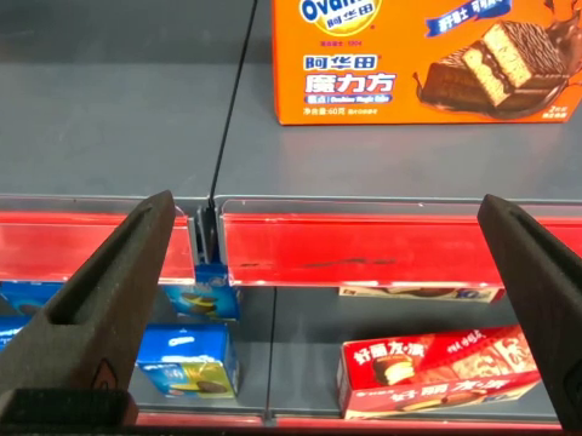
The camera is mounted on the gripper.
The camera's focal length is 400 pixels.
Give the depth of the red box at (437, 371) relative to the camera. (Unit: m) About 0.423 m
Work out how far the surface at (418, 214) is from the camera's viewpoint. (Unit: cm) About 19.8 cm
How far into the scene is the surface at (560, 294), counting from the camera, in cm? About 8.2 cm
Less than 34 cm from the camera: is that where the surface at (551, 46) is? Yes
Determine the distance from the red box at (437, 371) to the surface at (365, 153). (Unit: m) About 0.308 m
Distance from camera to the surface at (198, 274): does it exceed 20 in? No
